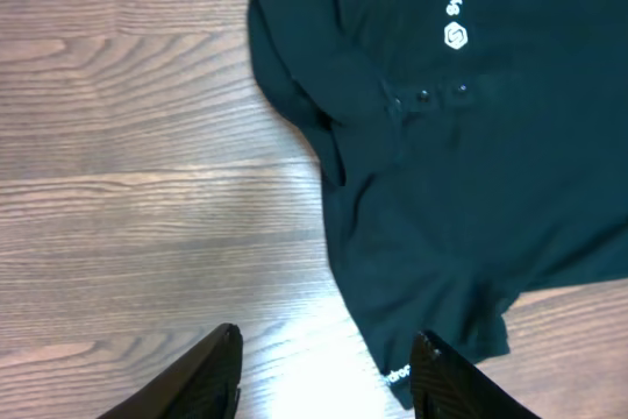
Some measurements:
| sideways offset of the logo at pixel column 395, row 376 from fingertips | Right: 7 cm. |
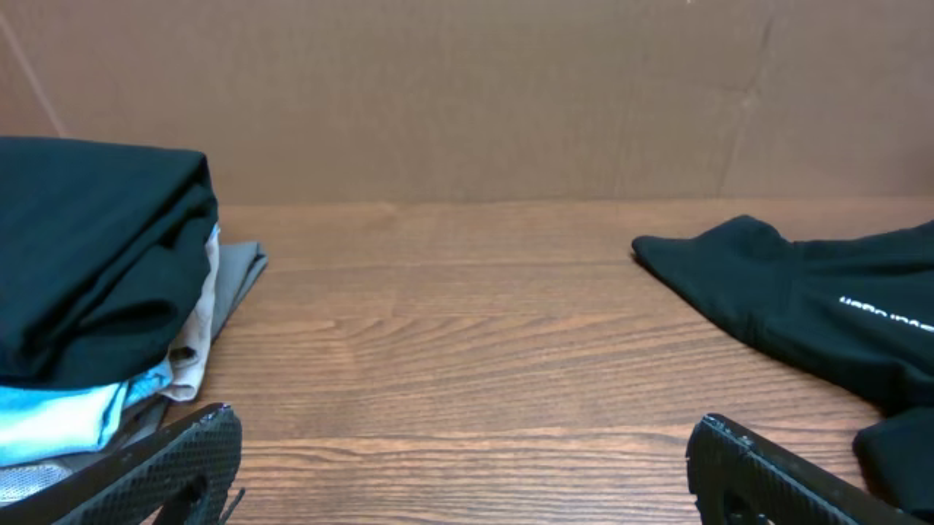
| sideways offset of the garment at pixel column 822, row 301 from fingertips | Right: 30 cm. |
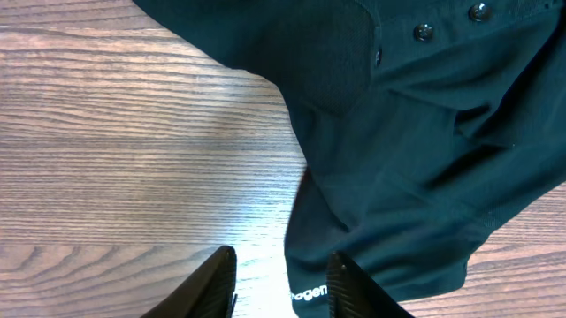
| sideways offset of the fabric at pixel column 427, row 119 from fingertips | Right: 10 cm. |
